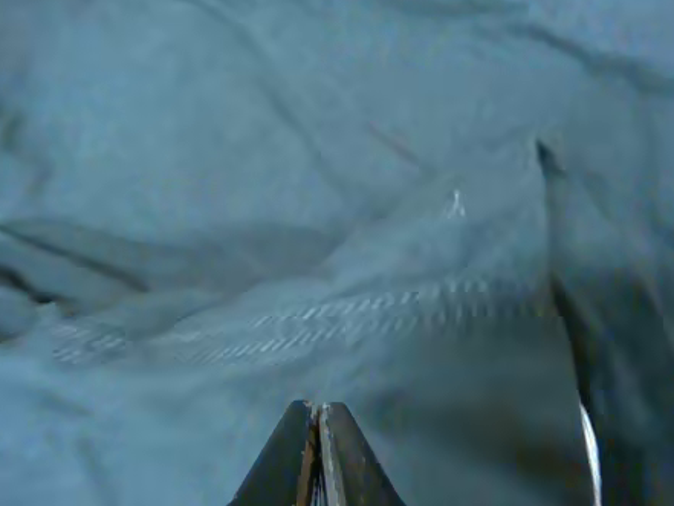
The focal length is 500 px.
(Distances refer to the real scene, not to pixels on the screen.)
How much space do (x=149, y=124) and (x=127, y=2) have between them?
76 mm

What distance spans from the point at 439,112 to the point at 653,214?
7.5cm

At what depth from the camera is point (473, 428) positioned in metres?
0.157

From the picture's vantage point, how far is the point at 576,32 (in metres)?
0.165

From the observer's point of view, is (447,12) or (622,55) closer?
(622,55)

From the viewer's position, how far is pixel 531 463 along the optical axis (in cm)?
15.0

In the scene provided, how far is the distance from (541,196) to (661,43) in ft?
0.193

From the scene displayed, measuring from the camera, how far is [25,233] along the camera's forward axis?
0.814 feet

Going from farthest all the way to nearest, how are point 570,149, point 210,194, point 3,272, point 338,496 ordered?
point 3,272 > point 210,194 > point 570,149 > point 338,496

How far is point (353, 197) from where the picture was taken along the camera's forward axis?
18.5cm

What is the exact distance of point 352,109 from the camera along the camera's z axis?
0.627 feet

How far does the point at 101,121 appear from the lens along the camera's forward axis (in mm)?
242

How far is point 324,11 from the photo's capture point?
20.4 cm

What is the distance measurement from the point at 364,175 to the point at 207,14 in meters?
0.117

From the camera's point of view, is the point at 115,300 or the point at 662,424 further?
the point at 115,300

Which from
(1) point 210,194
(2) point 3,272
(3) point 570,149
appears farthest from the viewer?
(2) point 3,272

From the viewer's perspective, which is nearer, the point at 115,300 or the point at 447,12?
the point at 447,12

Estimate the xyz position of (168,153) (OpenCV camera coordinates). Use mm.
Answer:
(-77, -45, 222)

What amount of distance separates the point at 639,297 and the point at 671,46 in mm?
78

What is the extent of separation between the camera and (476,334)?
0.524 ft

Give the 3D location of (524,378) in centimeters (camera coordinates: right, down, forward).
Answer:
(5.8, 3.8, 15.5)

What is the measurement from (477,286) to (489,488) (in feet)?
0.200

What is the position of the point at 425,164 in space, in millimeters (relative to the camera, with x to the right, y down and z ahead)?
(31, -31, 177)
